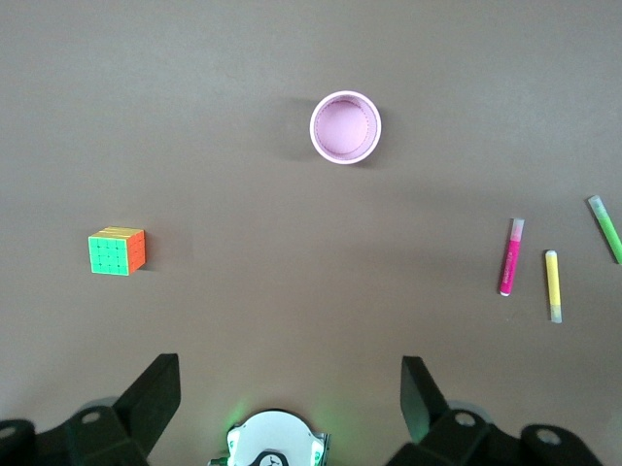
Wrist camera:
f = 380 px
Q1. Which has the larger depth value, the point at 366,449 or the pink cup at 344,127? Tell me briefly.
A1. Farther: the point at 366,449

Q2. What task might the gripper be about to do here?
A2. Possibly picking up the tabletop objects

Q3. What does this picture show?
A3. A view of a plain grey-brown surface with a pink cup, a puzzle cube and three colourful markers on it, and black gripper fingers and a white device at the bottom edge.

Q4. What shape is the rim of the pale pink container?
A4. Round

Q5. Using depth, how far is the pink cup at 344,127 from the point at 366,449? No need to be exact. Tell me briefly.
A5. approx 611 millimeters

